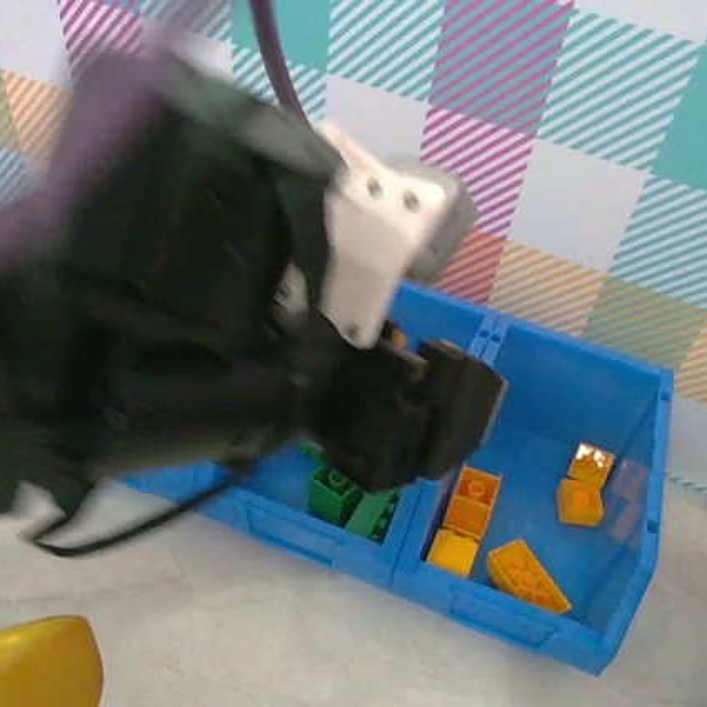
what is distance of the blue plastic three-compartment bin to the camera About 57.1cm
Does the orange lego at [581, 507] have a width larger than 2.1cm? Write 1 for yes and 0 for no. 1
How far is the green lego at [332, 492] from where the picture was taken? About 48.4cm
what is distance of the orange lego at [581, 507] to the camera About 54.2cm
